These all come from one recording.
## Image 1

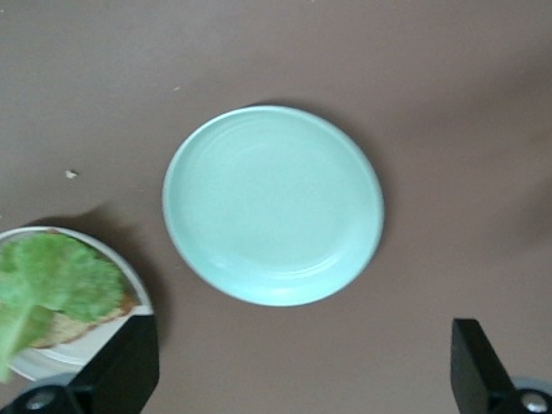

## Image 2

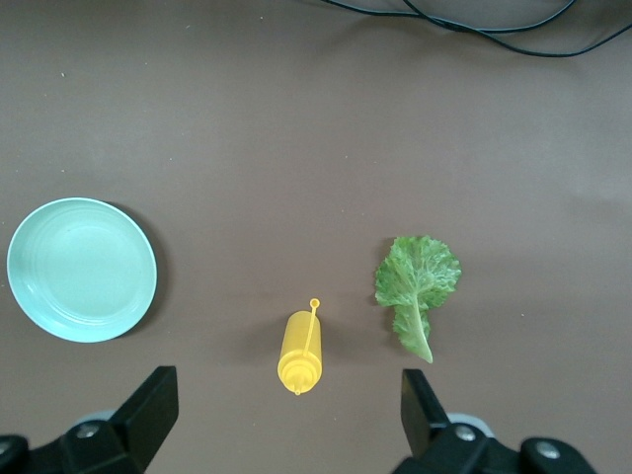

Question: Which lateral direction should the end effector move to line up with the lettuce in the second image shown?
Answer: right

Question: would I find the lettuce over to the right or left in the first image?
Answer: left

